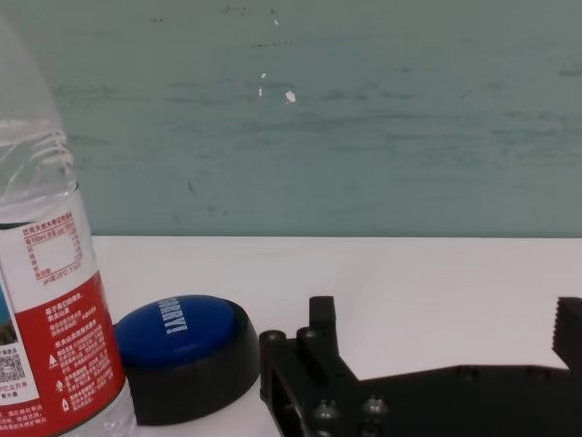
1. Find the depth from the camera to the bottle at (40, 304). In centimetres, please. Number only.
21
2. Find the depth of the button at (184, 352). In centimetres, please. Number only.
28
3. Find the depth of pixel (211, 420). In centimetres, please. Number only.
29
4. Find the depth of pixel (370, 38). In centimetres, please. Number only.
45
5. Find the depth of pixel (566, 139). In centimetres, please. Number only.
43
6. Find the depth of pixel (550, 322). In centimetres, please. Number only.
34
